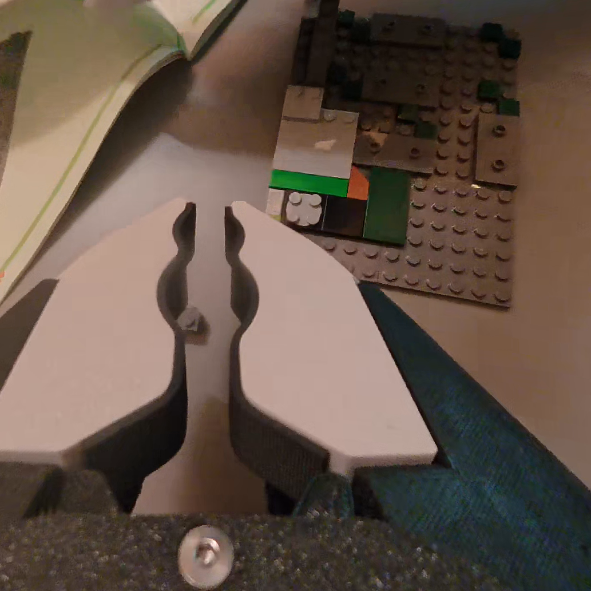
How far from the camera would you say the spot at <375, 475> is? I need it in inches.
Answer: 2.7in
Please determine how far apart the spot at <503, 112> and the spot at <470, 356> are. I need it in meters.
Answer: 0.103m
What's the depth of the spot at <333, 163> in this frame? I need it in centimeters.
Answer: 19.3cm
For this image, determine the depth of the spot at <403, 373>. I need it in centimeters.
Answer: 8.2cm
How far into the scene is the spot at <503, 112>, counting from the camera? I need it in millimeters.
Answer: 204mm
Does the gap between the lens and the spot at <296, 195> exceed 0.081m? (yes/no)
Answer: yes
